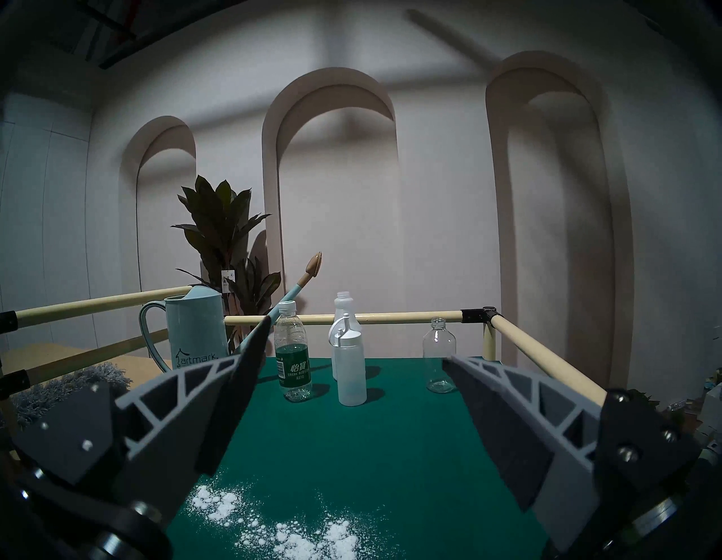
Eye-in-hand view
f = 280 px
Quick one: depth of the spot at pixel 616,180? Reply in plain English.
The spot at pixel 616,180 is at a depth of 1.32 m.

Compare the spot at pixel 602,393 with the spot at pixel 562,142: which one is closer to the camera? Reply in plain English.
Of the two, the spot at pixel 602,393 and the spot at pixel 562,142, the one nearest the camera is the spot at pixel 602,393.

Tell me: the spot at pixel 404,396 or the spot at pixel 457,331, which is nearer the camera? Reply in plain English.
The spot at pixel 404,396 and the spot at pixel 457,331 differ in depth, and the closer of them is the spot at pixel 404,396.

Depth of the spot at pixel 490,199 from the viewer? Reply in plain English.
The distance from the camera to the spot at pixel 490,199 comes out to 1.39 m.

So how far away from us is the spot at pixel 475,59 in this picture? Reply in plain English.
In camera coordinates, the spot at pixel 475,59 has a depth of 1.35 m.

Please estimate how far the spot at pixel 404,396 lies from the spot at pixel 616,180. Reply in plain English.
The spot at pixel 616,180 lies at a distance from the spot at pixel 404,396 of about 1.84 m.

The spot at pixel 490,199 from the spot at pixel 562,142, distance? Reply in plain English.
From the spot at pixel 490,199 to the spot at pixel 562,142 it is 0.69 m.

